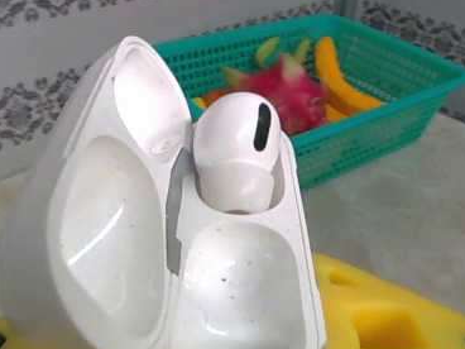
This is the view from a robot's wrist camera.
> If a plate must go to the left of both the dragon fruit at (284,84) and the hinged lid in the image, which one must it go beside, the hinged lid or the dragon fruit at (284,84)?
the hinged lid
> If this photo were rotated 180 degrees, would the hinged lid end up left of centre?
no
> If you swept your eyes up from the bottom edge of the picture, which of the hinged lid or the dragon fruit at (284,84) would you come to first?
the hinged lid
